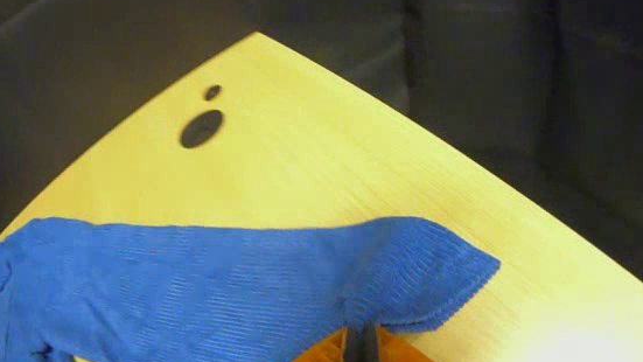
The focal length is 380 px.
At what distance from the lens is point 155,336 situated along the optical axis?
22.8cm

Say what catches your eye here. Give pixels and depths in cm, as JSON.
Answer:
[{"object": "table", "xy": [307, 158], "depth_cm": 30.1}]

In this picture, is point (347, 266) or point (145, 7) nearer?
point (347, 266)

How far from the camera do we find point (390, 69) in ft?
2.303

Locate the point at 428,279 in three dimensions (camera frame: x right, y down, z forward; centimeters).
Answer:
(5.6, 5.9, 18.6)

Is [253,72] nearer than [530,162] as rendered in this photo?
Yes

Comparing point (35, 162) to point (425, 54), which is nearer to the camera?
point (35, 162)

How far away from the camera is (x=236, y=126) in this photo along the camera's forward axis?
360 millimetres

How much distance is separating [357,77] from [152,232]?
50.5 cm

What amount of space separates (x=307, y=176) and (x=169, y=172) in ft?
0.499

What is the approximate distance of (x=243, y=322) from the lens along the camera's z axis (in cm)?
22.3

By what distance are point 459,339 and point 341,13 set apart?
54.6 centimetres

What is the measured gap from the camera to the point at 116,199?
35.3 centimetres

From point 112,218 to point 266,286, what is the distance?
205mm

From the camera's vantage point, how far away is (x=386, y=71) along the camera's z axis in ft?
2.304

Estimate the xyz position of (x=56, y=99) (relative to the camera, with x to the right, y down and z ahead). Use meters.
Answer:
(-0.329, -0.114, 0.368)

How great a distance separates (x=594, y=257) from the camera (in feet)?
0.567

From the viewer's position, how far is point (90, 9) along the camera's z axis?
0.323 meters
